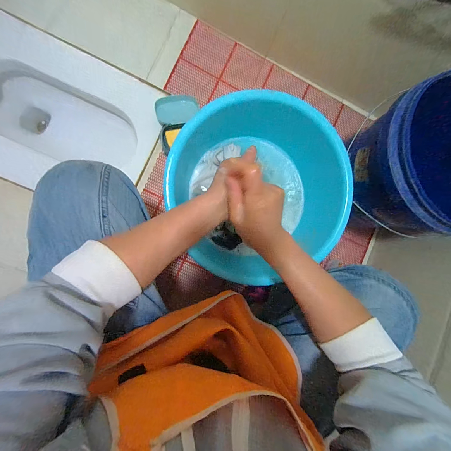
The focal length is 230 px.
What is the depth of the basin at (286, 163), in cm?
47.5
